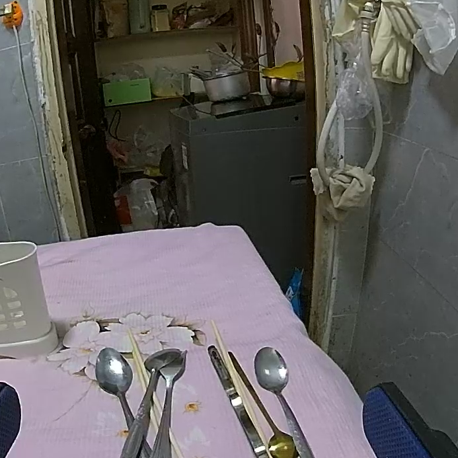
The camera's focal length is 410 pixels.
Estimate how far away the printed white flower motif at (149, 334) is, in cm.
50.5
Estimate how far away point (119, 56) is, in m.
2.022
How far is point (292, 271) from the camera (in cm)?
159.4
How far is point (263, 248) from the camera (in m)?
1.533
